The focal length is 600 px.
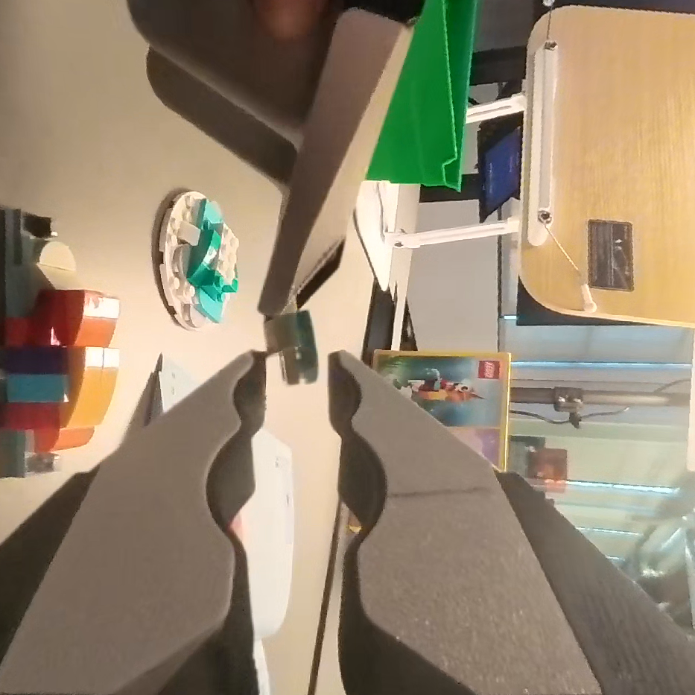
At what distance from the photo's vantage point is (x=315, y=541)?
473 millimetres

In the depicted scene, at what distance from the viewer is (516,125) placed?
1.753m

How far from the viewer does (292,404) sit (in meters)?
0.420

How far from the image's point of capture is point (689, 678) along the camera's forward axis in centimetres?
6.5

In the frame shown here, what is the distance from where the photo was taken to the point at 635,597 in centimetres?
7.5

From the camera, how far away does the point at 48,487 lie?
18.8cm

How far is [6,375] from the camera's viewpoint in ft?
0.536

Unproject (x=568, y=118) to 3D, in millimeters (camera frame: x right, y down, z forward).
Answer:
(208, -213, 635)

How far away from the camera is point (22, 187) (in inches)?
7.24

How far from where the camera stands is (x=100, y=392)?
17.6 centimetres
